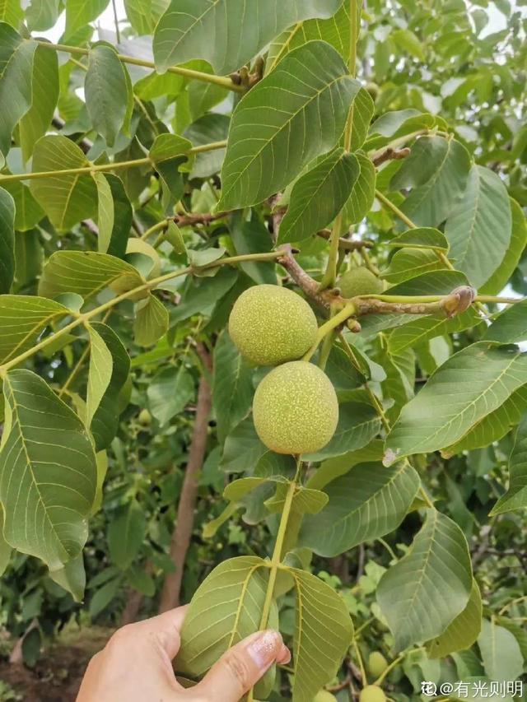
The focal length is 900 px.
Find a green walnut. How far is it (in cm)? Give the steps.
Position in the image: (296, 408)
Endpoints: (291, 453), (300, 360)
Size in the image = √((300 − 291)² + (453 − 360)²) = 93 px
True size ≈ 4.8 cm
Depth = focal length × true size ÷ size in the image = 900 × 4.8 ÷ 93 = 46.5 cm
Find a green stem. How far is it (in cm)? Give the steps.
Position in the image: (152, 66)
Endpoints: (35, 39), (244, 89)
Size in the image = √((244 − 35)² + (89 − 39)²) = 215 px
True size ≈ 12.8 cm
Depth = focal length × true size ÷ size in the image = 900 × 12.8 ÷ 215 = 53.6 cm
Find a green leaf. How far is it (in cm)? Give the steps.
Position in the image: (285, 123)
Endpoints: (221, 209), (338, 54)
Size in the image = √((338 − 221)² + (209 − 54)²) = 194 px
True size ≈ 9.3 cm
Depth = focal length × true size ÷ size in the image = 900 × 9.3 ÷ 194 = 43.1 cm
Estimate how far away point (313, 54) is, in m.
0.42
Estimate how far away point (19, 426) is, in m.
0.43
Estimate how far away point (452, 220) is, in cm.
60.0
